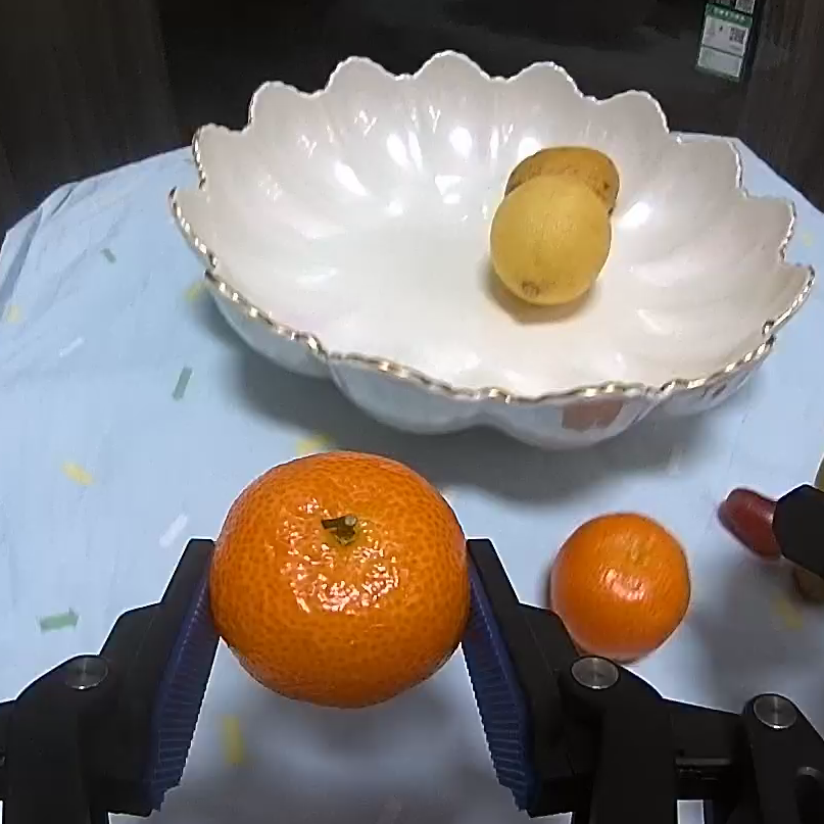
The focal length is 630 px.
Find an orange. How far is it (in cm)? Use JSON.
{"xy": [336, 569], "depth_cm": 9.2}
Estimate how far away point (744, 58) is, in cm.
40.6
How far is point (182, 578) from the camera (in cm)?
10.1
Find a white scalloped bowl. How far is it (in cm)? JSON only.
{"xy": [336, 219], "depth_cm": 32.3}
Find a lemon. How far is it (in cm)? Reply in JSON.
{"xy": [551, 233], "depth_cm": 24.3}
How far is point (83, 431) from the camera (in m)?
0.240
